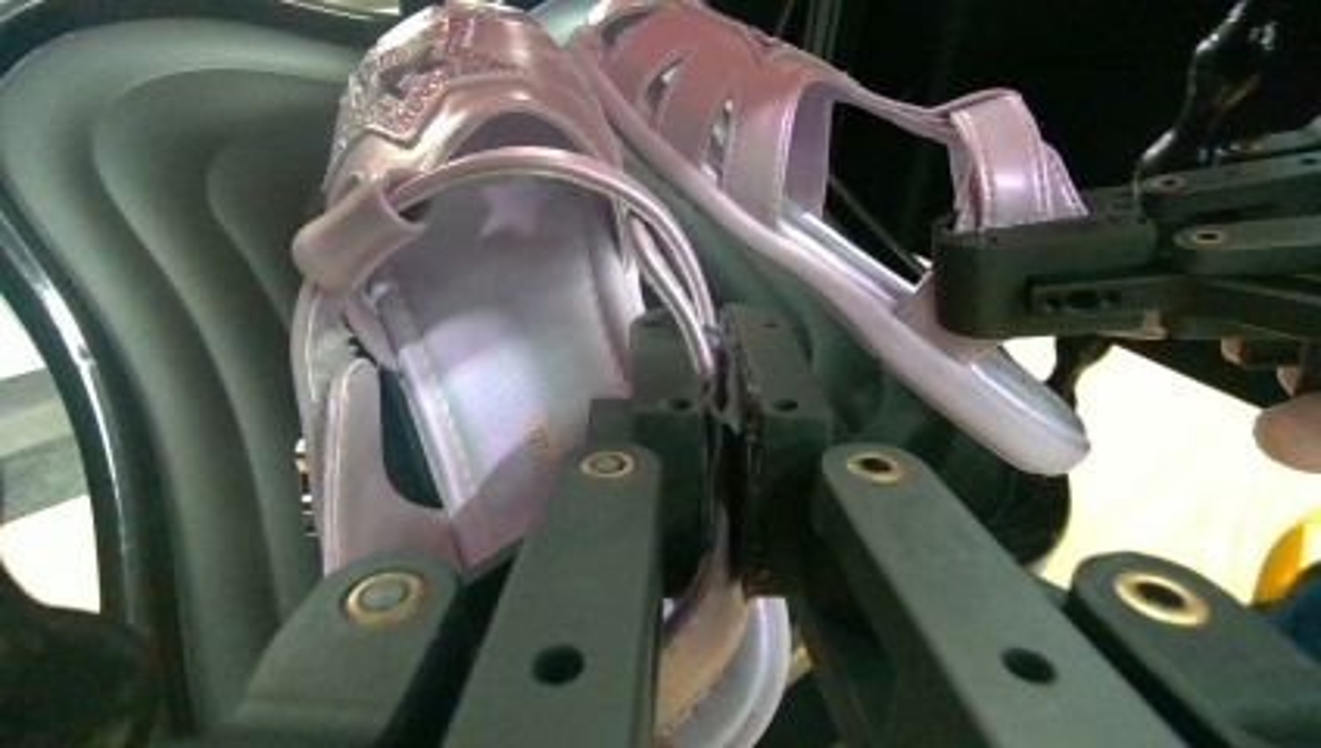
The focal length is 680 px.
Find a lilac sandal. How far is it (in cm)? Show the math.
Location: (484, 241)
Opposite edges: (305, 290), (703, 281)
Span in the image = sqrt((703 - 305)^2 + (290 - 281)^2) = 398 px
Actual span ≈ 6.9 cm
Depth = focal length * actual span / span in the image = 680 * 6.9 / 398 = 11.8 cm
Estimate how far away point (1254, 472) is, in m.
0.381
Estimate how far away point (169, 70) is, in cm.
21.3
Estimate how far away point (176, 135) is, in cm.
20.4
